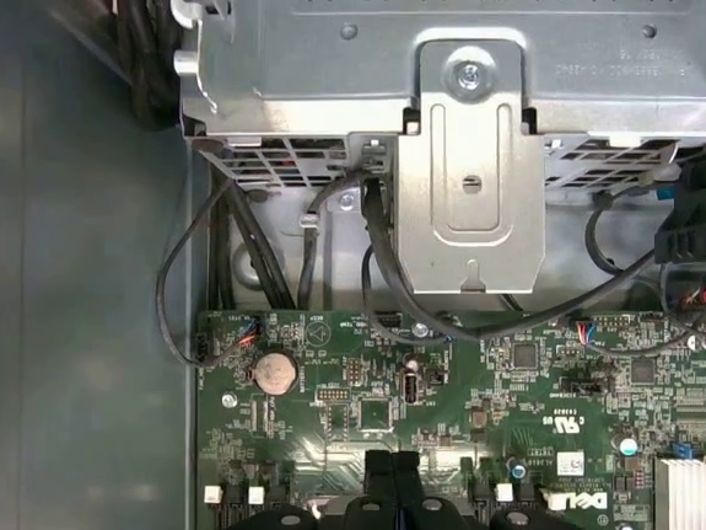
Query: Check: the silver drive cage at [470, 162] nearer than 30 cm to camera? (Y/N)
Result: Y
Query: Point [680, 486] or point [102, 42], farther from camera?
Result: point [680, 486]
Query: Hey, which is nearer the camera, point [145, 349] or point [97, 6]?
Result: point [97, 6]
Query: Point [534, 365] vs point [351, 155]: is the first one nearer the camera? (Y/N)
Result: N
